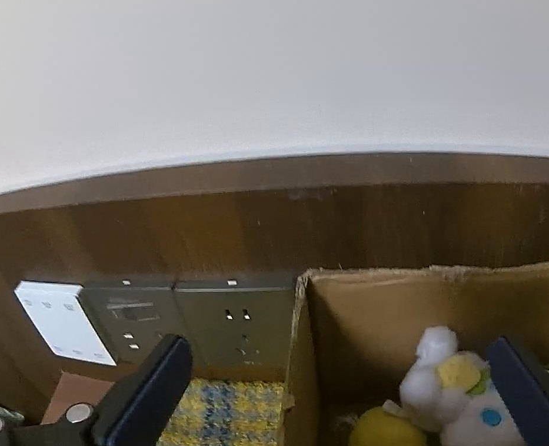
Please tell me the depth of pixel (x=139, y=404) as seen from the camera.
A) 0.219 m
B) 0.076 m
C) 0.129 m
B)
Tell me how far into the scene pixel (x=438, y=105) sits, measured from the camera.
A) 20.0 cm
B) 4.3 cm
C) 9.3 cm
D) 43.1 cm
A)
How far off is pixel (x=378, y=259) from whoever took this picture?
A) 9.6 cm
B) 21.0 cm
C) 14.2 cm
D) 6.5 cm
B)
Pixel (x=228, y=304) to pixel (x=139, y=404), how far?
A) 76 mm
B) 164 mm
B)
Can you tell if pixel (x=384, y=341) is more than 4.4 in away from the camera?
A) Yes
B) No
A)
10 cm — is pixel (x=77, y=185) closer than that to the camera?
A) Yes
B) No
B)
